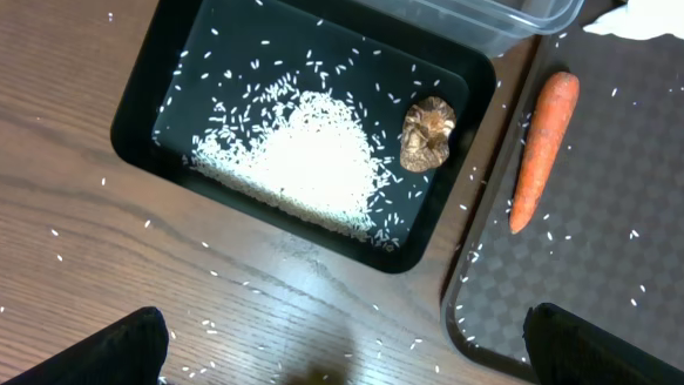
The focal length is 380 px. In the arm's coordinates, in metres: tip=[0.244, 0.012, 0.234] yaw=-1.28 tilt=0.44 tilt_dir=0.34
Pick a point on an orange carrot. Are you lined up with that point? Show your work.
Orange carrot: at (559, 95)
Spot straight below the gripper: (351, 223)
Error right in the picture ≈ 0.165 m
Error up in the picture ≈ 0.107 m
Picture right, in the arm's axes = (cos(yaw), sin(yaw)) = (cos(-1.28), sin(-1.28)) = (0.287, -0.958)
Picture up, in the arm's axes = (-sin(yaw), cos(yaw)) = (0.958, 0.287)
Move = error right × picture right + error up × picture up = 0.165 × (0.287, -0.958) + 0.107 × (0.958, 0.287) = (0.150, -0.127) m
Target = tip + move = (0.244, 0.012) + (0.150, -0.127) = (0.394, -0.115) m
Distance to move = √(0.150² + (-0.127)²) = 0.197 m
Lined up (within 0.02 m)? 0.197 ≥ 0.02, so no
